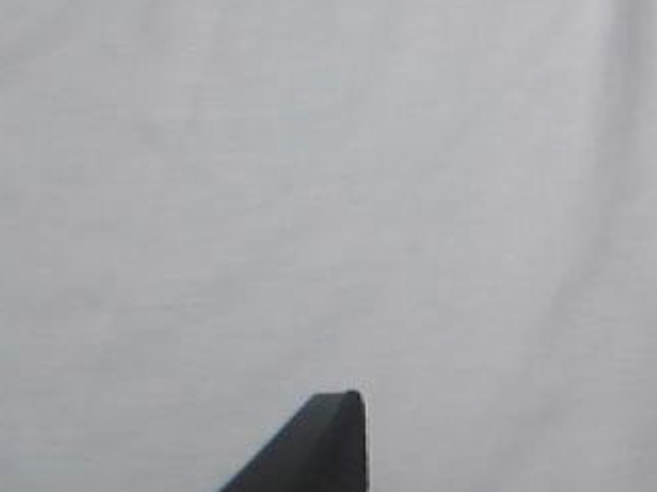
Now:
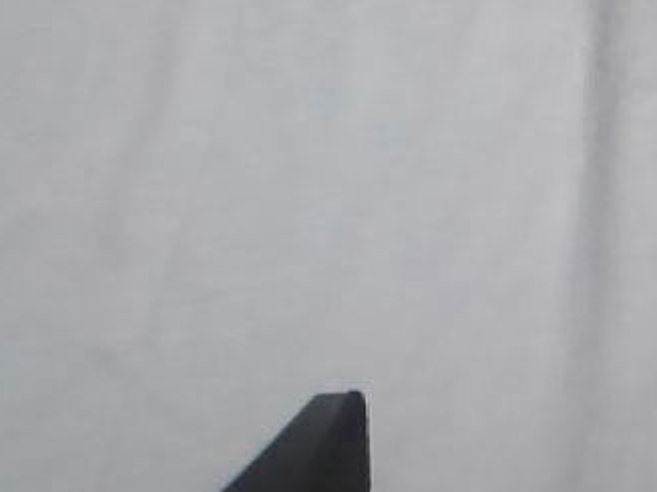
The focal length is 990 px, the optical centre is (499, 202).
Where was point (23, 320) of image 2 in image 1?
[66, 103]
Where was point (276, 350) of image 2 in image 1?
[315, 134]
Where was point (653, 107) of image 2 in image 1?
out of view
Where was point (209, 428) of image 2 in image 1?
[250, 202]
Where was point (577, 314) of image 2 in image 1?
[611, 106]
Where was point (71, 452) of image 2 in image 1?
[115, 222]
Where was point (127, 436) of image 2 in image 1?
[170, 208]
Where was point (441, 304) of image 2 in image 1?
[476, 95]
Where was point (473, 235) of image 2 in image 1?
[509, 33]
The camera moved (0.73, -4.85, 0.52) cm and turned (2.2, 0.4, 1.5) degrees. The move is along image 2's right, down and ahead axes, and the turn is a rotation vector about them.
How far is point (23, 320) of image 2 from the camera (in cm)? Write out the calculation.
In image 1: (66, 103)
Lens distortion: small
Without the rotation = (66, 103) rotated by (-2.2, -0.4, -1.5) degrees = (57, 152)
Disparity in y = 152 - 320 = -168 px
Pixels from centre = 152 - 202 = -50 px
Depth = (focal length × move down - pixels from centre × move ahead) / disparity = (990 × (-4.85) - (-50) × 0.52) / (-168) = (-4801.5 - (-26)) / (-168) = -4775.5 / (-168) = 28.4 cm
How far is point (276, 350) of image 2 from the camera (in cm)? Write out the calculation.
In image 1: (315, 134)
Lens distortion: small
Without the rotation = (315, 134) rotated by (-2.2, -0.4, -1.5) degrees = (307, 177)
Disparity in y = 177 - 350 = -173 px
Pixels from centre = 177 - 202 = -25 px
Depth = (focal length × move down - pixels from centre × move ahead) / disparity = (990 × (-4.85) - (-25) × 0.52) / (-173) = (-4801.5 - (-13)) / (-173) = -4788.5 / (-173) = 27.7 cm
